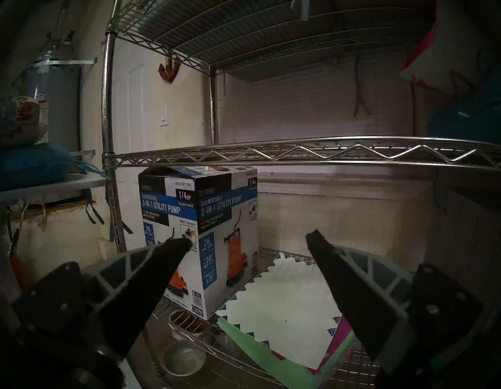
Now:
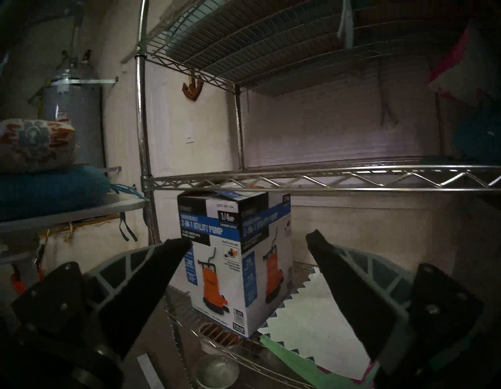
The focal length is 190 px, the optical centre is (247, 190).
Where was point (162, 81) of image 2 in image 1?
[140, 63]
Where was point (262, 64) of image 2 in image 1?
[237, 47]
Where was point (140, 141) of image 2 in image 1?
[103, 117]
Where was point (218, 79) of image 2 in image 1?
[192, 59]
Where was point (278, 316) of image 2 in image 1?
[238, 299]
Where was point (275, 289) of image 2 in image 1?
[238, 273]
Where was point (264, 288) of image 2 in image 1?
[224, 271]
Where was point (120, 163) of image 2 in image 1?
[94, 146]
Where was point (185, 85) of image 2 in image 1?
[161, 66]
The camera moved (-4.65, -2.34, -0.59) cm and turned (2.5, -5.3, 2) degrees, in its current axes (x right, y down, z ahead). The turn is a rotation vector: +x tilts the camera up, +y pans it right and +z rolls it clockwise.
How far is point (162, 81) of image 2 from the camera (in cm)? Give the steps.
In image 1: (140, 63)
Lens distortion: too large to triangulate
Depth ≈ 121.8 cm
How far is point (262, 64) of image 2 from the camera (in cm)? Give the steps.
In image 1: (237, 47)
Lens distortion: too large to triangulate
Depth ≈ 61.3 cm
